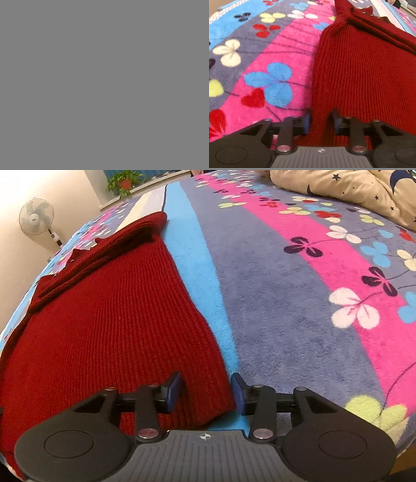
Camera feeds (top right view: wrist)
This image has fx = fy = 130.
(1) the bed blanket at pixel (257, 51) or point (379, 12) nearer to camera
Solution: bed blanket at pixel (257, 51)
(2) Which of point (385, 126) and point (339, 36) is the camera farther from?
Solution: point (339, 36)
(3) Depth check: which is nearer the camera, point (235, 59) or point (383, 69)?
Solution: point (235, 59)
